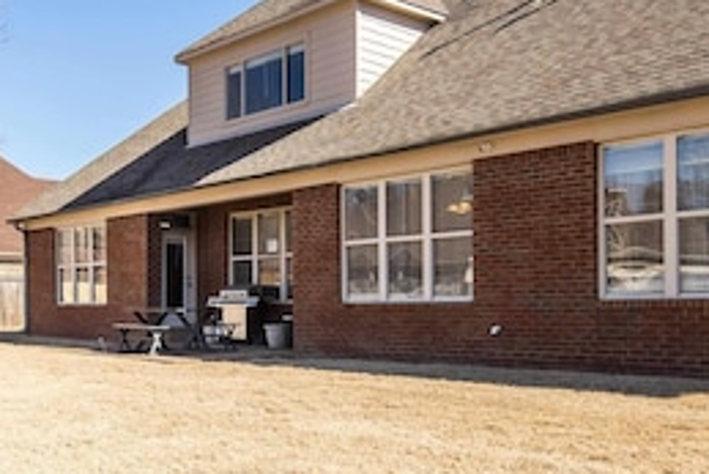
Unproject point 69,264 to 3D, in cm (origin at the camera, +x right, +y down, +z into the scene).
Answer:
(-653, 62, 2087)

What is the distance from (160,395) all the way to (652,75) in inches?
236

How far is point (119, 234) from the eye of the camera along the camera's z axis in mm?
18684

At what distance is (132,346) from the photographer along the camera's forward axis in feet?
52.7

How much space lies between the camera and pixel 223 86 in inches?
708

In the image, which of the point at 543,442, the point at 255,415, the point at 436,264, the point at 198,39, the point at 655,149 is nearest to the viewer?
the point at 543,442

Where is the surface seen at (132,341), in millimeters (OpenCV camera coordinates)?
(-4007, 1848, 16650)

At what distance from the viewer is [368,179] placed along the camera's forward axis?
13157mm

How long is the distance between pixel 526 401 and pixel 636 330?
2.45m

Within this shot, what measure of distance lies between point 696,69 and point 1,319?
72.1 feet

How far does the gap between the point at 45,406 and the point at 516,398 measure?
425 cm

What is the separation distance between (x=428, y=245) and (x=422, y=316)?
0.92 metres

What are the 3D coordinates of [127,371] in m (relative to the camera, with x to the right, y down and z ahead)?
(-2.91, 1.69, 11.83)

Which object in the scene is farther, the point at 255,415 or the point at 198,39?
the point at 198,39

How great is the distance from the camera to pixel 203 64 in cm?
1834

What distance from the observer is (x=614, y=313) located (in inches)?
402

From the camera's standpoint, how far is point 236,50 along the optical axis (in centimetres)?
1759

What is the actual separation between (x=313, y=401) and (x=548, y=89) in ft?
15.8

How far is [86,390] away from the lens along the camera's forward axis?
9836 mm

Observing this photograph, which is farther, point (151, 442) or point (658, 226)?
point (658, 226)

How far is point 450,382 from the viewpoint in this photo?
951 centimetres

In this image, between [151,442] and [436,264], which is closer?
[151,442]

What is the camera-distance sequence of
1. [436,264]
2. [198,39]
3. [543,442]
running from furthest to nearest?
[198,39], [436,264], [543,442]
